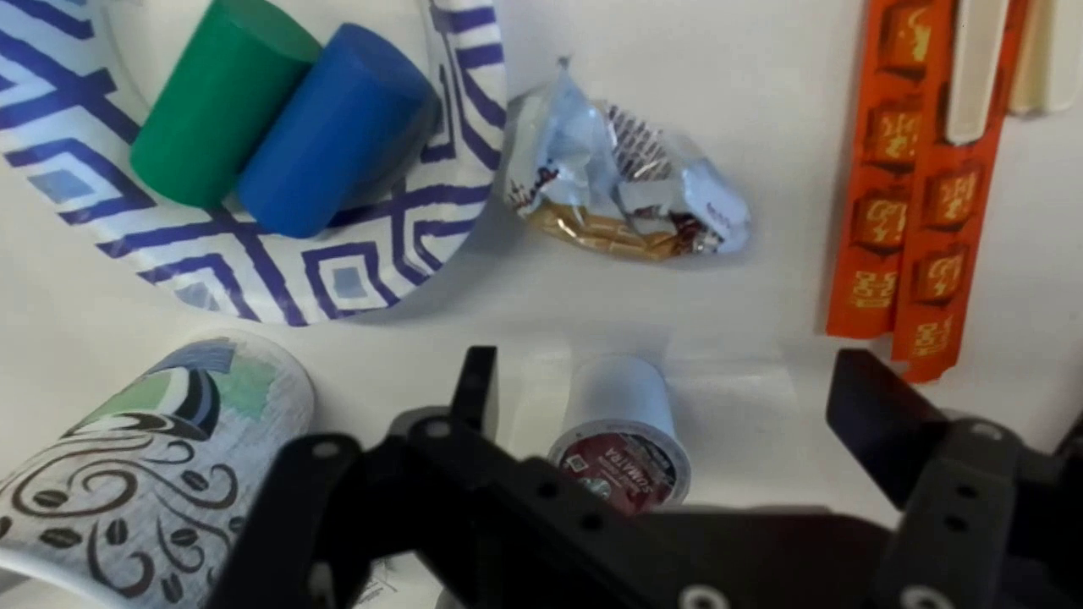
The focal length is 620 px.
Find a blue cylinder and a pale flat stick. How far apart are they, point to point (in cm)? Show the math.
Blue cylinder: at (338, 126), depth ≈ 17.4 cm
Pale flat stick: at (979, 76), depth ≈ 16.4 cm
Gap across the image ≈ 17.2 cm
Depth gap = 17.4 − 16.4 = 1.0 cm
Straight-line distance = √(gap across the image² + depth gap²) = √(17.2² + 1.0²) = 17.2 cm
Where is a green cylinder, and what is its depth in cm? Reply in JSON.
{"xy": [224, 101], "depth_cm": 17.6}
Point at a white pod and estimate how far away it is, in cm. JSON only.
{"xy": [621, 423], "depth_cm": 19.8}
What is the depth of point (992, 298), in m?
0.21
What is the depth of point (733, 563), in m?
0.08
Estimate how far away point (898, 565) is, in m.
0.07
